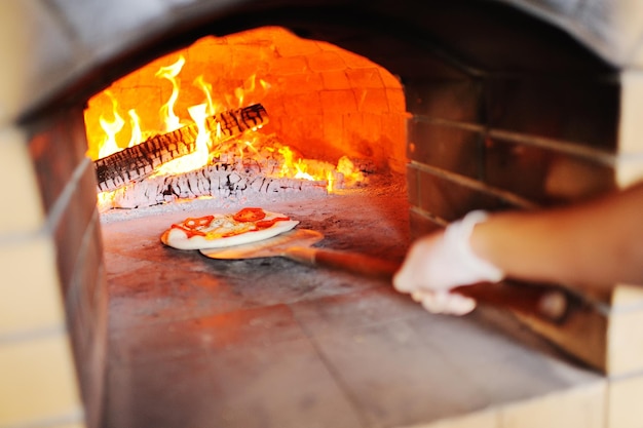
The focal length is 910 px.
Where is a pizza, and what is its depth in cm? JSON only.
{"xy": [226, 229], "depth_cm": 160.1}
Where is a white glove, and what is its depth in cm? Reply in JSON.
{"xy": [446, 268], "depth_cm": 104.8}
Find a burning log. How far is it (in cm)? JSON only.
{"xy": [210, 187], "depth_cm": 204.2}
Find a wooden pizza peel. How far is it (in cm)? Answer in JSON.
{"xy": [385, 269], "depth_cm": 116.8}
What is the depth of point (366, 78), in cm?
218.5
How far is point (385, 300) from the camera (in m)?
1.314
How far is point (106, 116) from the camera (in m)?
2.305
